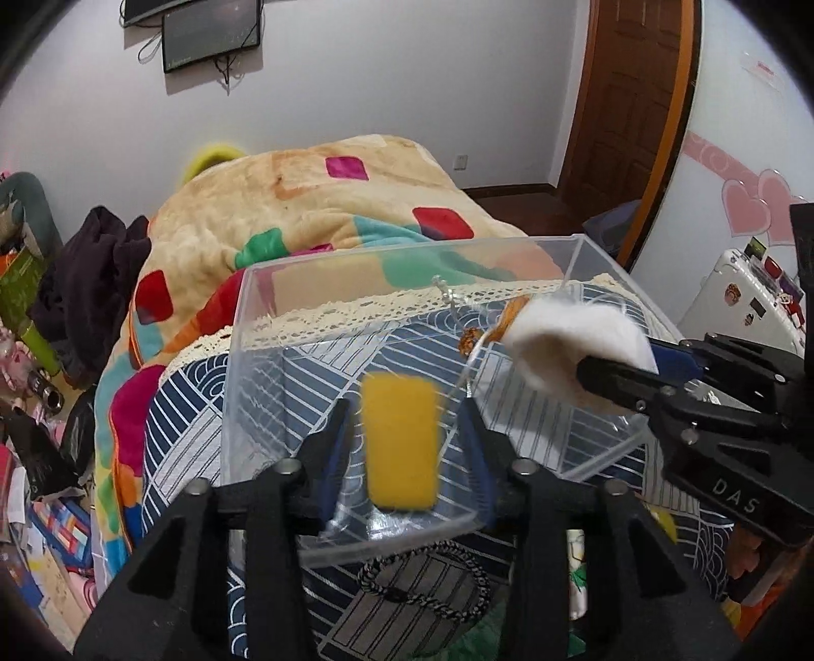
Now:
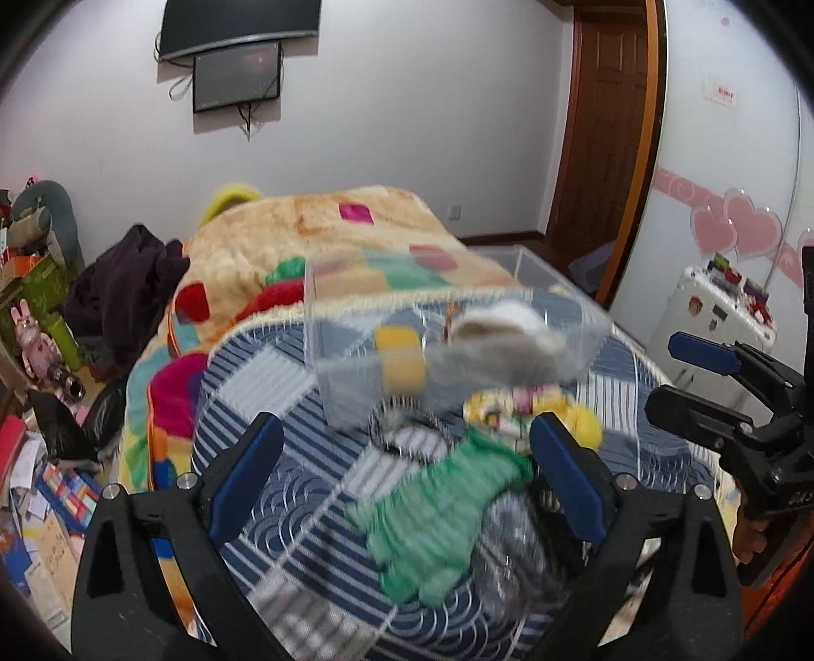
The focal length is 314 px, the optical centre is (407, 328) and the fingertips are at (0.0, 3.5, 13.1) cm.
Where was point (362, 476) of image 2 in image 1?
[354, 625]
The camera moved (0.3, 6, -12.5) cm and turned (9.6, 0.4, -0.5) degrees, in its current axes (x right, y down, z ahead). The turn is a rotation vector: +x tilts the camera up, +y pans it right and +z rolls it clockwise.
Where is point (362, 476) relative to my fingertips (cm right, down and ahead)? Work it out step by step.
Match in image 1: (354, 625)
Lens distortion: too large to triangulate
Depth by eye ≈ 19.8 cm
Right of the camera ≈ -3.1 cm
Down from the camera ≈ 10.2 cm
From the fingertips = (right, down, depth) − fingertips = (-3.1, 10.2, 19.8) − (0.0, 3.5, 13.1) = (-3.1, 6.7, 6.7) cm
Between the fingers? no
